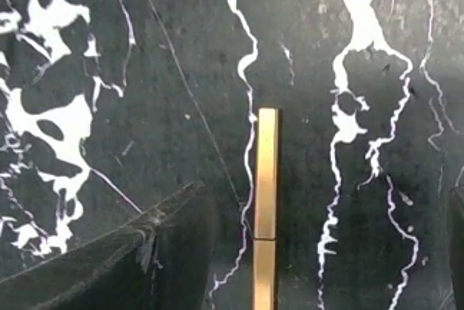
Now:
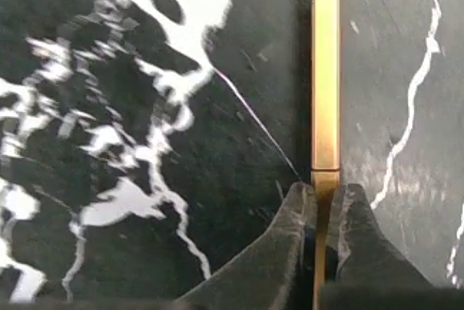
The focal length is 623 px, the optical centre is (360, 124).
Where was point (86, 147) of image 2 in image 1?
[15, 242]
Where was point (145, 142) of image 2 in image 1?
[54, 233]
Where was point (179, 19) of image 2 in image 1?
[60, 137]
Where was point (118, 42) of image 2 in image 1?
[23, 162]
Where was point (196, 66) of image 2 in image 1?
[79, 169]
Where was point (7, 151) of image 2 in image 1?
out of view
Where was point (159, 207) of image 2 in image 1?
hidden
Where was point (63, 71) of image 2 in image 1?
out of view
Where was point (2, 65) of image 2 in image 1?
out of view
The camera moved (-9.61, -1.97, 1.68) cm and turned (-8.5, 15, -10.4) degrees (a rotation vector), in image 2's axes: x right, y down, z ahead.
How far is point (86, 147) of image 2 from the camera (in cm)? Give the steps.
Match in image 1: (15, 242)
Lens distortion: small
With the camera's turn undone = (15, 242) rotated by (8.5, -15, 10.4) degrees = (-246, 70)
Shift in x = -246 - 86 = -332 px
Pixels from centre = -246 - 360 = -606 px
Depth = (focal length · move right - pixels from centre · move ahead) / shift = (623 · (-9.61) - (-606) · 1.68) / (-332) = (-5987.03 - (-1018.08)) / (-332) = -4968.95 / (-332) = 15.0 cm
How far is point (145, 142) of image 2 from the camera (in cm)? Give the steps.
Match in image 1: (54, 233)
Lens distortion: small
With the camera's turn undone = (54, 233) rotated by (8.5, -15, 10.4) degrees = (-189, 68)
Shift in x = -189 - 145 = -334 px
Pixels from centre = -189 - 360 = -549 px
Depth = (focal length · move right - pixels from centre · move ahead) / shift = (623 · (-9.61) - (-549) · 1.68) / (-334) = (-5987.03 - (-922.32)) / (-334) = -5064.71 / (-334) = 15.2 cm
